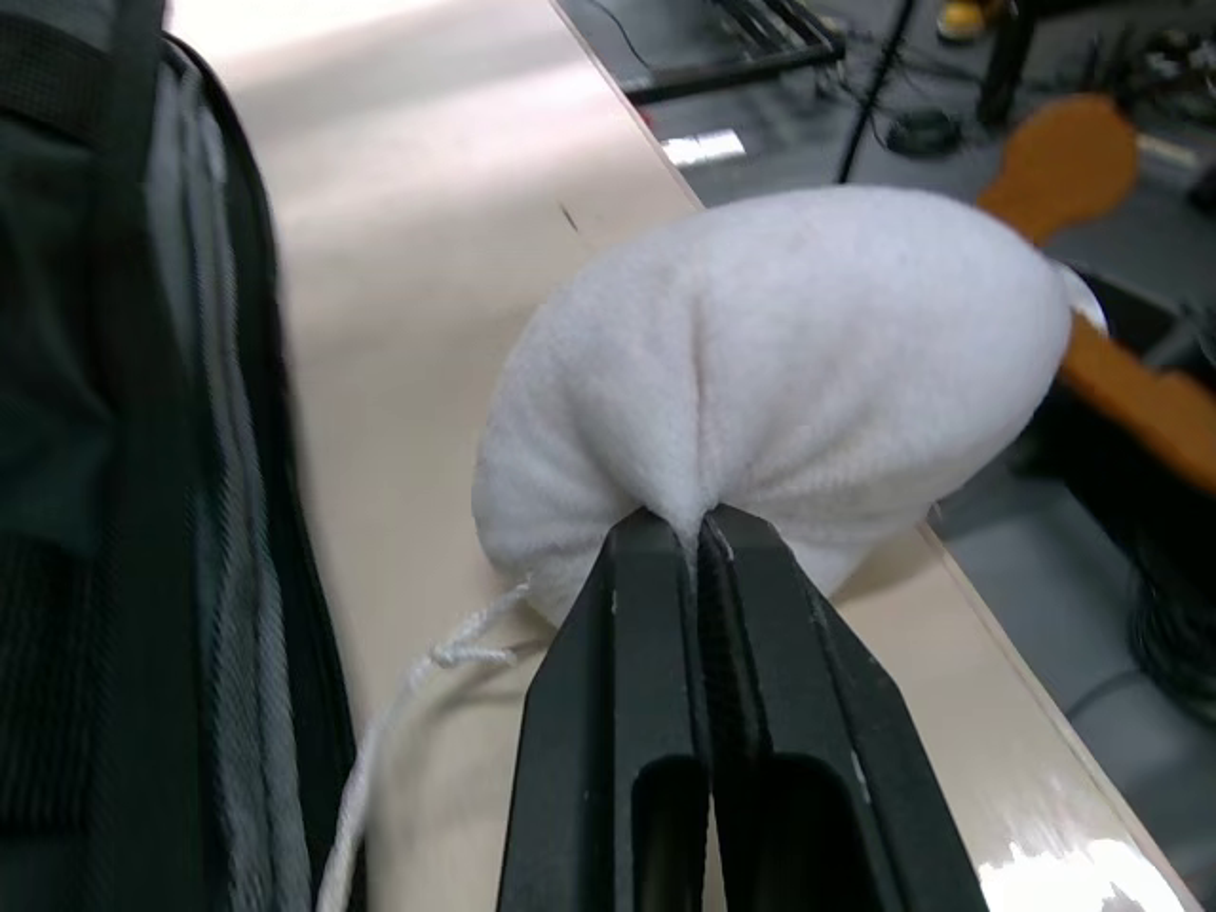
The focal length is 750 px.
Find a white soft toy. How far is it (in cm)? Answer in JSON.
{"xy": [812, 360], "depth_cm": 9.4}
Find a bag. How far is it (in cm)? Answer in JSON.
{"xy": [179, 741], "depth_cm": 9.5}
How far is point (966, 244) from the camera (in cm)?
10.3
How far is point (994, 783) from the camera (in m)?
0.111
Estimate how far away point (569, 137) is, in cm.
23.7
